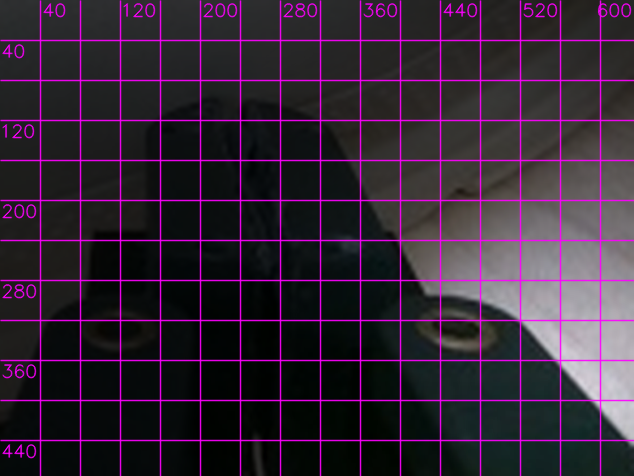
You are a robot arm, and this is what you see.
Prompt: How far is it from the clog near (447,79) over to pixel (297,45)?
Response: It's about 24 millimeters.

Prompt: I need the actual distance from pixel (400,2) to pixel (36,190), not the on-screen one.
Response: roughly 48 millimeters

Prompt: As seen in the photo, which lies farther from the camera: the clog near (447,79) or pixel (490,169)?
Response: Looks like pixel (490,169).

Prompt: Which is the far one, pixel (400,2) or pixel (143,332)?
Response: I think pixel (400,2).

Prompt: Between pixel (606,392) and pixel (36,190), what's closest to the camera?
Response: Pixel (36,190) is in front.

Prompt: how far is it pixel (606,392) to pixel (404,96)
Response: Somewhere around 52 millimeters.

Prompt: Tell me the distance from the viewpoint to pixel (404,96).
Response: Roughly 121 millimeters from the viewpoint.

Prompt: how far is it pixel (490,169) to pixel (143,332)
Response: Roughly 83 millimeters in a straight line.

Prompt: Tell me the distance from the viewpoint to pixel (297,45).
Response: About 107 millimeters.

